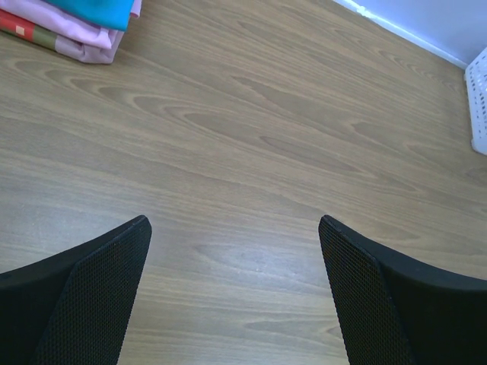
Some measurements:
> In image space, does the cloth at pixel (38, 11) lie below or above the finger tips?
In the photo, the cloth at pixel (38, 11) is above the finger tips.
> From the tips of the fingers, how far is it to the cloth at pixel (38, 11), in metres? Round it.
The cloth at pixel (38, 11) is 0.28 m away.
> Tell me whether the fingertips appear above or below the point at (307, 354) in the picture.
The fingertips appear above the point at (307, 354) in the picture.
